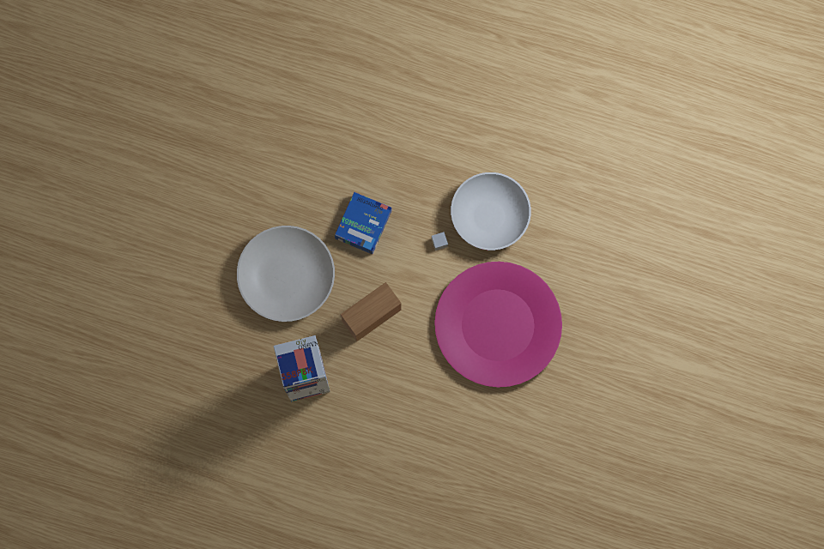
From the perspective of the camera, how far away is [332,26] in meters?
2.733

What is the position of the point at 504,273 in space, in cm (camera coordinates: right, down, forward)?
(15.9, -0.2, 263.3)

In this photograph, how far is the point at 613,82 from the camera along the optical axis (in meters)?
2.718

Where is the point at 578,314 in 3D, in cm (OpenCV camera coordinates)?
(28.8, 6.9, 263.4)

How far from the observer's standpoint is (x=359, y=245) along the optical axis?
2.625 meters

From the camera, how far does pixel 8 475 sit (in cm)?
256.6

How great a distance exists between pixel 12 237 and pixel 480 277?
0.814 metres

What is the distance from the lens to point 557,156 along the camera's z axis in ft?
8.825

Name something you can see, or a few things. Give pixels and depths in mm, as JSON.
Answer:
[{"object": "box", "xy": [301, 368], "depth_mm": 2414}, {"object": "plate", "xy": [498, 324], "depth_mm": 2625}]

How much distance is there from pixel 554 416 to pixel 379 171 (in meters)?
0.525

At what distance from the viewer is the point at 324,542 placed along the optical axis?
100.45 inches

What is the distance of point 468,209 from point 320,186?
26.2 cm

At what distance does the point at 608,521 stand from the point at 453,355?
381 mm

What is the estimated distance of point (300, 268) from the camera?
8.661 ft

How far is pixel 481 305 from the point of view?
263.1 centimetres
